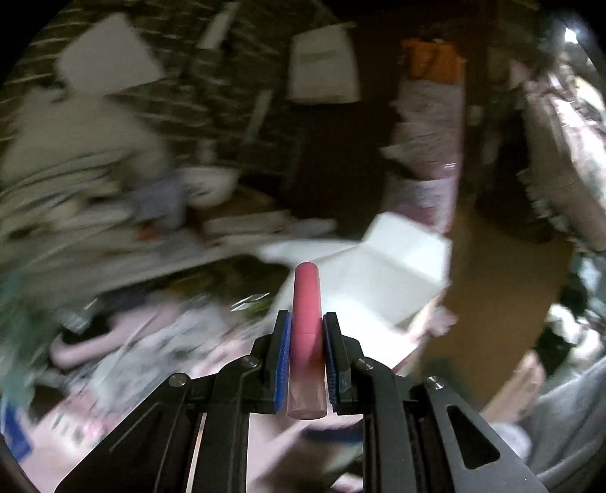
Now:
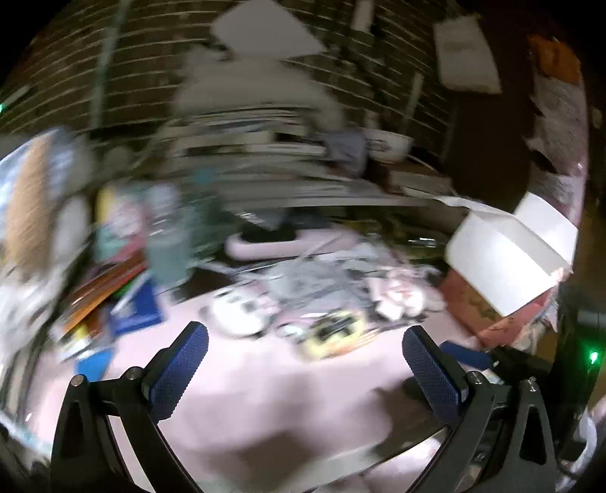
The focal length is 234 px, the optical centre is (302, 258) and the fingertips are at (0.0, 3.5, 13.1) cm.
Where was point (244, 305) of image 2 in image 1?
[73, 436]
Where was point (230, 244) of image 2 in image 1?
[53, 352]
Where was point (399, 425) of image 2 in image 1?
out of view
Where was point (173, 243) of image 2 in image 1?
[6, 373]
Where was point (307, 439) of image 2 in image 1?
out of view
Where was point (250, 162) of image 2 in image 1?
[58, 245]
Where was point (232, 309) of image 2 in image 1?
[65, 442]
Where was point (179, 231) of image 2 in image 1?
[8, 355]
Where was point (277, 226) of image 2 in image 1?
[92, 317]
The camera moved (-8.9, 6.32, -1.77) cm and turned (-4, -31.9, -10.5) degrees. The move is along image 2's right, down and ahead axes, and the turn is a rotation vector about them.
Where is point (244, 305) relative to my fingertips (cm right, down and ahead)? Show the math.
Match in image 1: (73, 436)
Lens distortion: too large to triangulate
Depth by eye ≈ 18.8 cm
Right of the camera ≈ -4.9 cm
Down from the camera ≈ 3.9 cm
From the fingertips = (right, down, depth) - fingertips = (-4.9, 3.9, 18.8) - (0.0, 3.5, 13.1) = (-4.9, 0.4, 5.7) cm
If I closed now, would that point be between the fingertips? no
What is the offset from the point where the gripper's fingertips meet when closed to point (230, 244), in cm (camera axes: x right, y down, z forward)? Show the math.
Match in image 1: (53, 352)
Lens distortion: too large to triangulate
Depth by eye ≈ 28.3 cm
Right of the camera ≈ -9.0 cm
Down from the camera ≈ -1.7 cm
From the fingertips = (right, down, depth) - fingertips = (-9.0, -1.7, 28.3) - (0.0, 3.5, 13.1) = (-9.0, -5.2, 15.2) cm
If I closed now, would that point be between the fingertips? no
